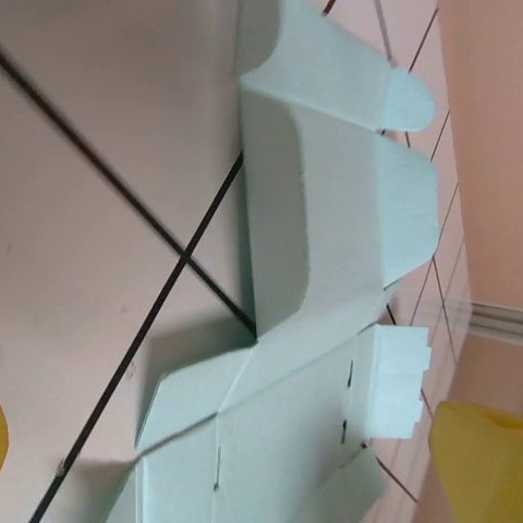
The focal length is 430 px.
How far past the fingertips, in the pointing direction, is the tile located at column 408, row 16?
26.1 cm
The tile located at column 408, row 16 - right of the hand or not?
yes
